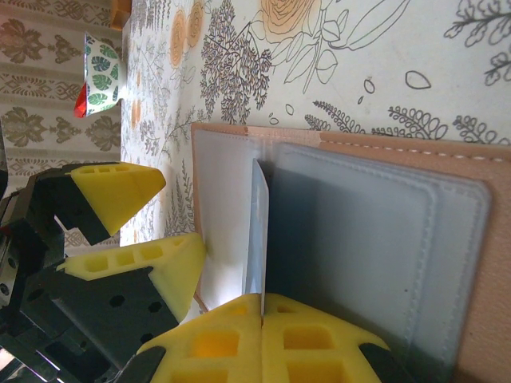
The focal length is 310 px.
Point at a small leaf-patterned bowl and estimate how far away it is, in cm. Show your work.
Position in the image: (105, 69)
Opposite edges: (105, 43), (105, 109)
Size in the image = 109 − 43 = 66 px
Real size ≈ 9.4 cm
Depth = focal length × real size ÷ size in the image = 310 × 9.4 ÷ 66 = 44.2 cm
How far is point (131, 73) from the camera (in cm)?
43.2
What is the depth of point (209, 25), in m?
0.175
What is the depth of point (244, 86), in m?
0.138
